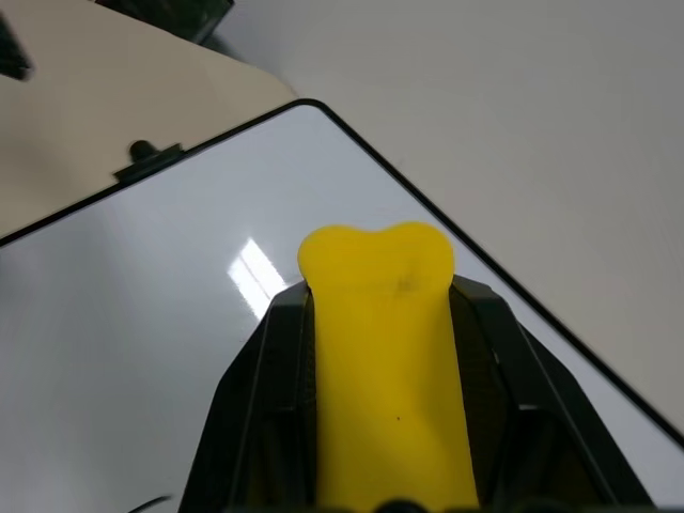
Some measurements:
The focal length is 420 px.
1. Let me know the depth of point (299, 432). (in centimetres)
about 6.2 cm
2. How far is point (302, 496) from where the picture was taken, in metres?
about 0.066 m
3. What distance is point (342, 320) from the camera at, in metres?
about 0.091 m
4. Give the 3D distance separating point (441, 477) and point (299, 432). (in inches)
about 1.3 in
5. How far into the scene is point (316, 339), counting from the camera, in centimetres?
about 8.8 cm
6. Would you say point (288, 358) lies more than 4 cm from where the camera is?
yes
